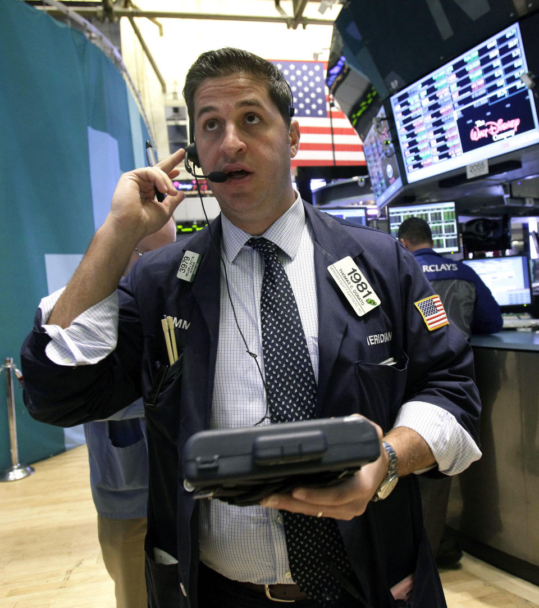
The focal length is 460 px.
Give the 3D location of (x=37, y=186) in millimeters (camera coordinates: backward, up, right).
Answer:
(-4199, 1065, -2108)

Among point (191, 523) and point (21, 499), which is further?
point (21, 499)

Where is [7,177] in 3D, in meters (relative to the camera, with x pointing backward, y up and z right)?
(-3.96, 1.09, -2.25)

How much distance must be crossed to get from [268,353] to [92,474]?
0.99 m

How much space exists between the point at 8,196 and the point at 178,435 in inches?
150

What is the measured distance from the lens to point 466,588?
2361 mm

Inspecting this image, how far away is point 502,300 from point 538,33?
2.09 m

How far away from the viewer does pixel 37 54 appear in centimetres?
418

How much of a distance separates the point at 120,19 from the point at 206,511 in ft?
29.5

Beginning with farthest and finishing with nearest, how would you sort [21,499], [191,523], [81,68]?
[81,68], [21,499], [191,523]

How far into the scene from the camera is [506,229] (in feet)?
13.0

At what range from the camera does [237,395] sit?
997 millimetres

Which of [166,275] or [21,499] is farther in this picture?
[21,499]

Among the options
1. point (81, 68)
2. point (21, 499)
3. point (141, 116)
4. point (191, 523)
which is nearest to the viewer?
point (191, 523)

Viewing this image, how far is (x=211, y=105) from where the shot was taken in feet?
3.52

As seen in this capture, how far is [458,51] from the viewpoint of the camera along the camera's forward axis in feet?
8.95

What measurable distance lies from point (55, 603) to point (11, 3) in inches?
178

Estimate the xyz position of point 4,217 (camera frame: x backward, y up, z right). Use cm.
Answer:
(-395, 74, -226)

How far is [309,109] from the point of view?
6.84 meters

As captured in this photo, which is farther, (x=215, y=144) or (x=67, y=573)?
(x=67, y=573)

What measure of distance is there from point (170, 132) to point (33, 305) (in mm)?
5280

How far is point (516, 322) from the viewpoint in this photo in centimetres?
341

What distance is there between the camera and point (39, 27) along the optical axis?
4160 millimetres
